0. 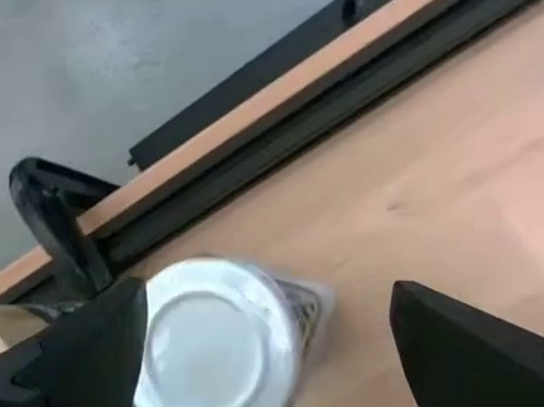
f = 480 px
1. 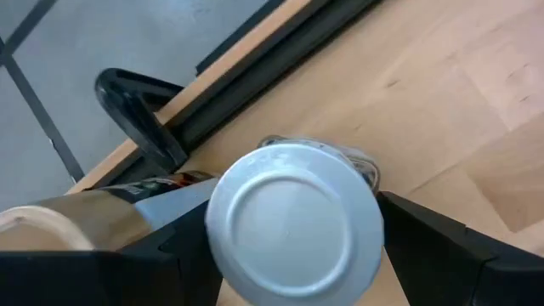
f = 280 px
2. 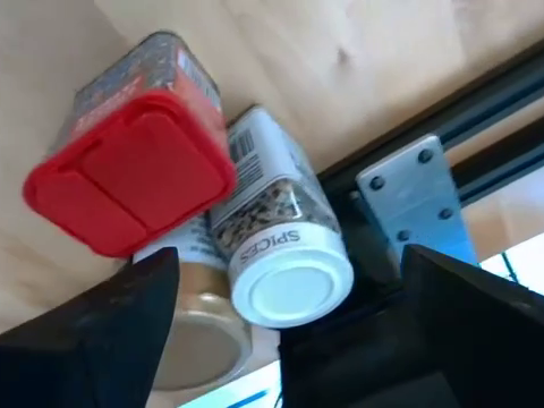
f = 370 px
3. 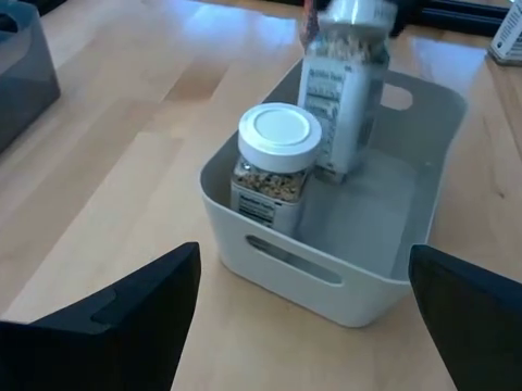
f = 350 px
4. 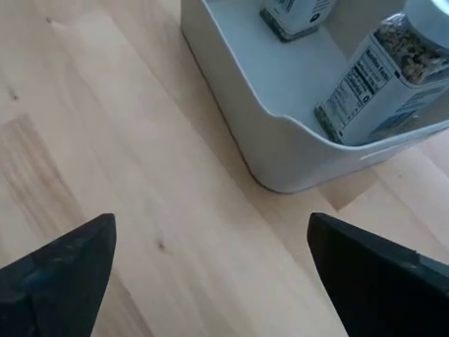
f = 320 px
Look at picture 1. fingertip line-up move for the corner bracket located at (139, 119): left by 92 mm, up by 19 mm
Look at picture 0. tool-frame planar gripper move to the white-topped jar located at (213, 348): left by 10 mm, down by 13 mm
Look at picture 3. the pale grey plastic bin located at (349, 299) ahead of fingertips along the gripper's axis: 72 mm
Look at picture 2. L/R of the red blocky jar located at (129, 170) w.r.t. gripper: left
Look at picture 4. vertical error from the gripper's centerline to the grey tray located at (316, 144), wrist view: up by 19 mm
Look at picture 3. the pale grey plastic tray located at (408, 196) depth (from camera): 308 mm
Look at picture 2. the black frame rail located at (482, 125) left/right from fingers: right by 120 mm
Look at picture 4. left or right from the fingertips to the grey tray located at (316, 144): right
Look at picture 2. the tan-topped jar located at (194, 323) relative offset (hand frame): left by 32 mm, down by 32 mm, forward by 14 mm
